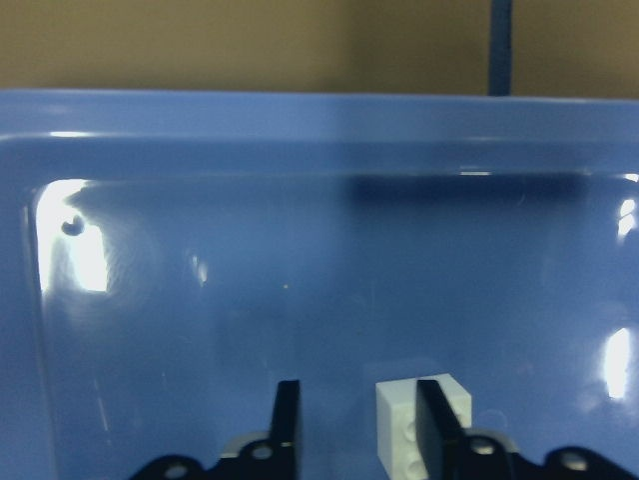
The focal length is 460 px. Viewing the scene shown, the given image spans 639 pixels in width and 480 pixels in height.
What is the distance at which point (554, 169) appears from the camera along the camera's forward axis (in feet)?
0.62

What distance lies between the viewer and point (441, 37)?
0.572 ft

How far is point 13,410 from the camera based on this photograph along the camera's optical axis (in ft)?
0.50

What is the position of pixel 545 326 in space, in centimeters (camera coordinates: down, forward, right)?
(3.6, 20.0, 9.6)

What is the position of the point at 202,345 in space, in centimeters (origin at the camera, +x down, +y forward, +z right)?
(3.9, 17.3, -4.5)

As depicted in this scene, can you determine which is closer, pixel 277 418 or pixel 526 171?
pixel 277 418

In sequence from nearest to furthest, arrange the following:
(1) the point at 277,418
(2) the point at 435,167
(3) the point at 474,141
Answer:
(1) the point at 277,418 < (3) the point at 474,141 < (2) the point at 435,167

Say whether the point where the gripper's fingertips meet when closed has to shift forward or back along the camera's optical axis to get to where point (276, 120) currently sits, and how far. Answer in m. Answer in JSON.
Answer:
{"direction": "back", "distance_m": 0.022}

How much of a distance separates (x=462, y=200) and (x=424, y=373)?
7.3 cm

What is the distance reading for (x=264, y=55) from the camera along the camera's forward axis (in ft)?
0.54

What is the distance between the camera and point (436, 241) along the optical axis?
0.18 metres

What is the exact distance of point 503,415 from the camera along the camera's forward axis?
202mm

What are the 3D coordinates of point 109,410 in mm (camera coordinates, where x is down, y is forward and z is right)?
(62, 170, -78)

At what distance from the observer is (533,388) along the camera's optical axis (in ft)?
0.67

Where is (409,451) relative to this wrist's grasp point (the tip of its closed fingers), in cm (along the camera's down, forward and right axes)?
(2.0, 1.1, 2.0)

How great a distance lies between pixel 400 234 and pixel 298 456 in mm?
89

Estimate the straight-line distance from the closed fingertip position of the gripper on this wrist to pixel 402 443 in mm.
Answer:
26

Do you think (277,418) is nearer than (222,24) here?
Yes

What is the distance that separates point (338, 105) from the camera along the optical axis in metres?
0.14

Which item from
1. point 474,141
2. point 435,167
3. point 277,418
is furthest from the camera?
point 435,167

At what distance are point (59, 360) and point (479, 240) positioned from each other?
0.17m

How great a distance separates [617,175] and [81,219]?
212mm

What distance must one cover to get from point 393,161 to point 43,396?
150 mm

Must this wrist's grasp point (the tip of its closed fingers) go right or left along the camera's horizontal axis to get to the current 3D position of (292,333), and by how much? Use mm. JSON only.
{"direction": "left", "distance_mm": 24}

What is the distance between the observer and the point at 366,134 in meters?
0.14

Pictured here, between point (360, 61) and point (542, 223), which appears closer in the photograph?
point (360, 61)

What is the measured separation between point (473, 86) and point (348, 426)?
144 mm
